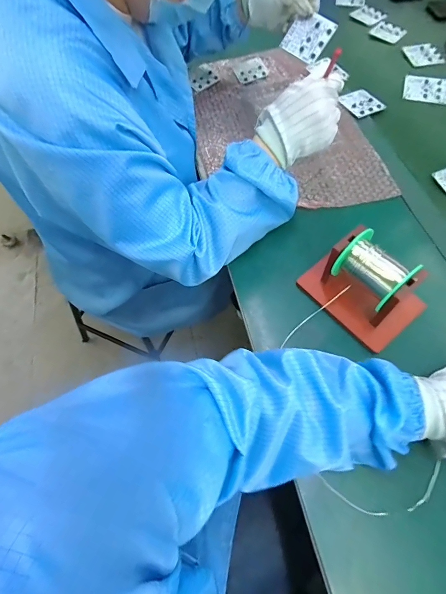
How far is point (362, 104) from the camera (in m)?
0.62
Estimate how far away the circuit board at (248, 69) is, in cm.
69.8
